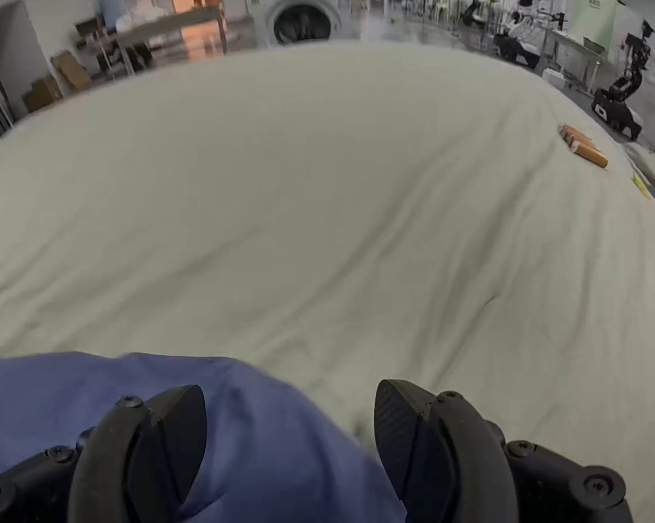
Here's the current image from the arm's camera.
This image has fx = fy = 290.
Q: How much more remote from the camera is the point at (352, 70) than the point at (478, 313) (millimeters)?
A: Roughly 263 mm
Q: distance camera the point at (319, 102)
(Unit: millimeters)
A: Roughly 351 mm
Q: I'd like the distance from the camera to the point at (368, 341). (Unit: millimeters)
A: Roughly 163 mm
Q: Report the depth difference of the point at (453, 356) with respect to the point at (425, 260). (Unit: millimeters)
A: Roughly -41 mm
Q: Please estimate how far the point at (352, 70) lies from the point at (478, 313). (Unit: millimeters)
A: Roughly 457 mm
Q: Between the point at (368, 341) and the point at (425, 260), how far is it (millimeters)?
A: Roughly 74 mm
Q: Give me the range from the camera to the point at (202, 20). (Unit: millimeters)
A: Roughly 1268 mm
